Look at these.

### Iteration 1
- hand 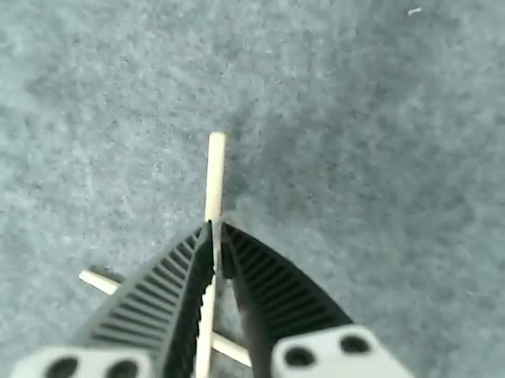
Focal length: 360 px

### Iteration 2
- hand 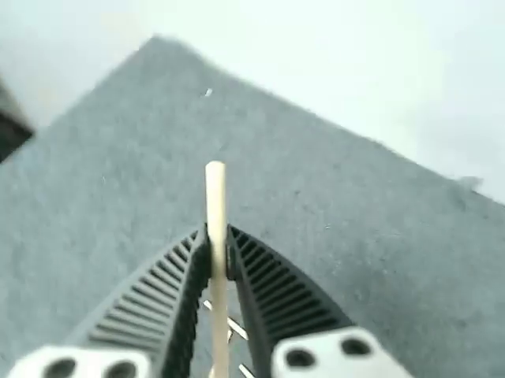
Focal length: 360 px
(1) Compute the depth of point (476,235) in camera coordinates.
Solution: Somewhere near 14.8 inches.
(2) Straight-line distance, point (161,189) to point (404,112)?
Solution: They're about 11.0 inches apart.
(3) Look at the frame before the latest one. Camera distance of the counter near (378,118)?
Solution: The camera is 5.4 inches from the counter near (378,118).
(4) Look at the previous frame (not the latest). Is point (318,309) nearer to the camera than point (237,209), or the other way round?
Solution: Point (318,309) is closer to the camera.
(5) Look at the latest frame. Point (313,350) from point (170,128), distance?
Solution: I'd say 14.8 inches.
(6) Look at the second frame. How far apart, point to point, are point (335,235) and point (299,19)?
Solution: 9.1 inches
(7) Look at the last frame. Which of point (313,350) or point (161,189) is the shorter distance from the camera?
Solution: Should be point (313,350).
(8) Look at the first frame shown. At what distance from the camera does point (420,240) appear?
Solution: Its depth is about 5.7 inches.
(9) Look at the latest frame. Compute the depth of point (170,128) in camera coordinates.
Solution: It's roughly 16.6 inches from the lens.
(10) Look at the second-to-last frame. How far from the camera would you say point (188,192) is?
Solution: 5.9 inches or so.
